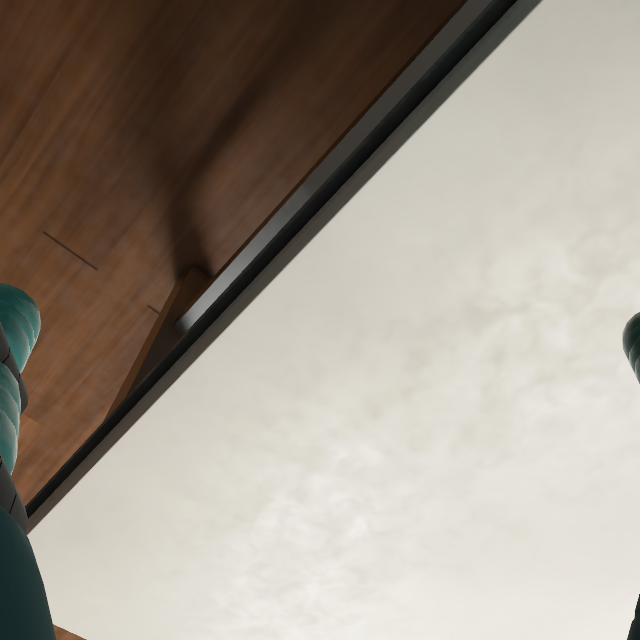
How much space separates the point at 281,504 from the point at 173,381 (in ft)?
0.594

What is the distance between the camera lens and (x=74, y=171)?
1.227m

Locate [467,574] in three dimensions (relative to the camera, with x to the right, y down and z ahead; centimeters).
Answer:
(16.6, 28.6, 64.8)

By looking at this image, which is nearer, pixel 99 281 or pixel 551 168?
pixel 551 168

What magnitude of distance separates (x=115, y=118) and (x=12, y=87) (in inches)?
8.02

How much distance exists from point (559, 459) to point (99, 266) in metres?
1.110

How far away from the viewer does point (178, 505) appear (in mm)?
601

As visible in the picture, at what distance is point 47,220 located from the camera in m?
1.284

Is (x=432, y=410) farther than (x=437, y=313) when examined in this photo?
Yes

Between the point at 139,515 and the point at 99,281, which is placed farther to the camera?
the point at 99,281

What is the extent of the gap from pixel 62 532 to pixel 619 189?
0.631 m

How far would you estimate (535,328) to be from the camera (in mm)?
484

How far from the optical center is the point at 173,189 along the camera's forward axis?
124.2 cm

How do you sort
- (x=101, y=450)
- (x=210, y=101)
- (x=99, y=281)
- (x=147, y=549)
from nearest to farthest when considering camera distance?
(x=101, y=450) < (x=147, y=549) < (x=210, y=101) < (x=99, y=281)

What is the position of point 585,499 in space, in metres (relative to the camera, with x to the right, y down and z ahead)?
(0.269, 0.182, 0.584)

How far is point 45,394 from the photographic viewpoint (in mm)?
1534

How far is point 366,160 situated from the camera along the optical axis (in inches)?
18.20

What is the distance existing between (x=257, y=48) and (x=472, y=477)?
897 mm

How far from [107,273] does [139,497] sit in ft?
2.836

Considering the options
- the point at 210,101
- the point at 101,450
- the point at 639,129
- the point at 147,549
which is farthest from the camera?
the point at 210,101

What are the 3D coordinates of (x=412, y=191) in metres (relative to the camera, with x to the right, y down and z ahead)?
(0.068, -0.095, 0.426)

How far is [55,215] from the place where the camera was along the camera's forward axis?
127.8 centimetres

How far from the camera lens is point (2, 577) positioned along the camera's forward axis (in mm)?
63
